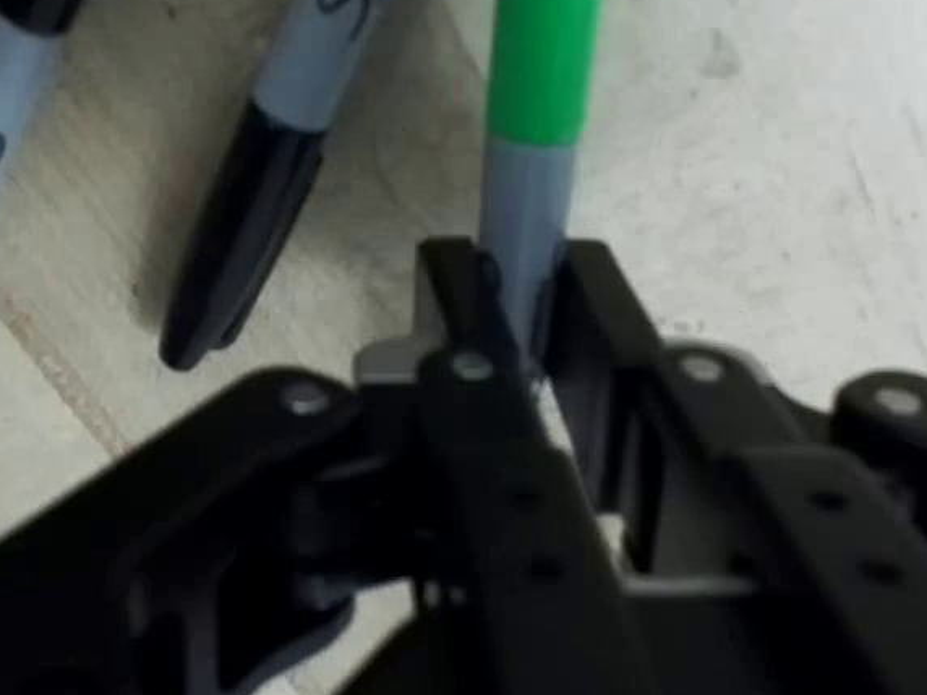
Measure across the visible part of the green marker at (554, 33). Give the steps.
Actual size ≈ 1.2 cm
Endpoints: (495, 26), (593, 39)
Size in the image = √((593 − 495)² + (39 − 26)²) = 99 px
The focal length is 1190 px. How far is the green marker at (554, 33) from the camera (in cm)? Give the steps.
Depth = focal length × actual size / size in the image = 1190 × 1.2 / 99 = 14.4 cm
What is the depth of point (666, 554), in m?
0.126
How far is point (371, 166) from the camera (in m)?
0.185
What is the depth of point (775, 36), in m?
0.170
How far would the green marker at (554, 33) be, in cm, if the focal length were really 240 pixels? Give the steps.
Depth = focal length × actual size / size in the image = 240 × 1.2 / 99 = 2.9 cm
